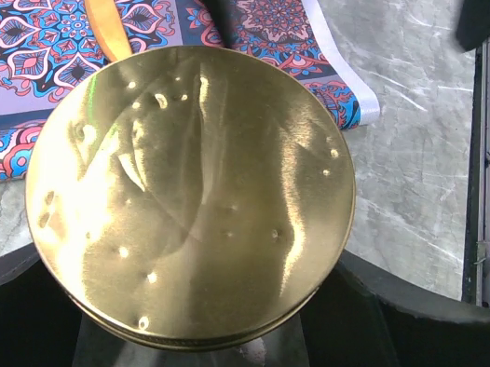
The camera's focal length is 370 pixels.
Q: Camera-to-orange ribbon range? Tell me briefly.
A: 20 cm, roughly.
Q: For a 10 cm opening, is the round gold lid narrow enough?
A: yep
